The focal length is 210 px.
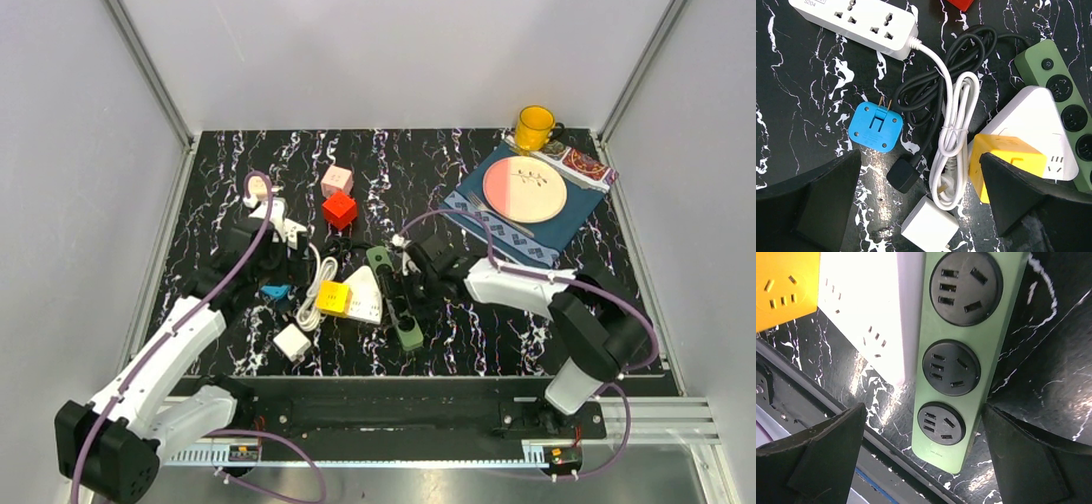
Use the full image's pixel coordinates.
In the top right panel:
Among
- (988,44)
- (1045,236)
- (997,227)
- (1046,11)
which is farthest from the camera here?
(1046,11)

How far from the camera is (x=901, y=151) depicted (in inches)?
11.36

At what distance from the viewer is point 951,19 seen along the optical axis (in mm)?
290

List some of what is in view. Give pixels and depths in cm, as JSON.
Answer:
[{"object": "black plug", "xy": [904, 176], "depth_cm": 25.3}]

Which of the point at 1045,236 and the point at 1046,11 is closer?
the point at 1045,236

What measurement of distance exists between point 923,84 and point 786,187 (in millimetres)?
214

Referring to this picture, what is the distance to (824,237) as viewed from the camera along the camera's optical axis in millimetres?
93

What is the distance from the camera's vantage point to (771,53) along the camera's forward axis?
0.913 ft

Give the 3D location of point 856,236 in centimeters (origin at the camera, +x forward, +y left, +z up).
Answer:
(28.7, 9.7, -15.5)

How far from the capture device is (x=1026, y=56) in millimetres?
266

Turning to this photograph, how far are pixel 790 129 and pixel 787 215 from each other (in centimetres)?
25.7

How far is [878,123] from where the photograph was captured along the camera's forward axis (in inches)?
10.66

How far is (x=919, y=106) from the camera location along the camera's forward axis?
0.254m

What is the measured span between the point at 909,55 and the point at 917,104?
0.266ft

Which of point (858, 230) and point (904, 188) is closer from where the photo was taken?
point (904, 188)

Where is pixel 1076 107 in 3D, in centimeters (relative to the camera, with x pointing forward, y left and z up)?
(26.9, -20.2, 2.7)

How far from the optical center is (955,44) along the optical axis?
253mm

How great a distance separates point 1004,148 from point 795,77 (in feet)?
0.931
